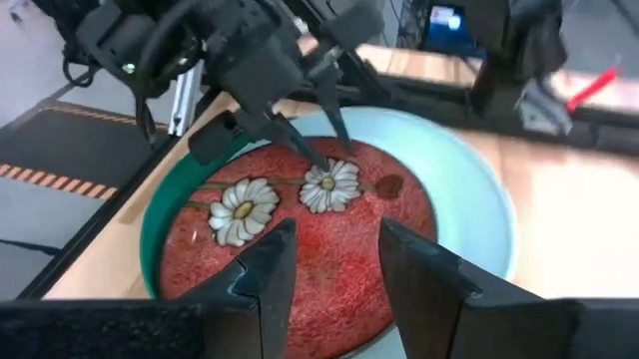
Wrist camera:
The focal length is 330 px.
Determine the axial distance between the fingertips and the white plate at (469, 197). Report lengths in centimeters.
Estimated 14.1 cm.
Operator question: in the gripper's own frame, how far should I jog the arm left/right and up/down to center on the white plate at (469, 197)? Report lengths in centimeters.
It's 11.0 cm right and 5.0 cm down.
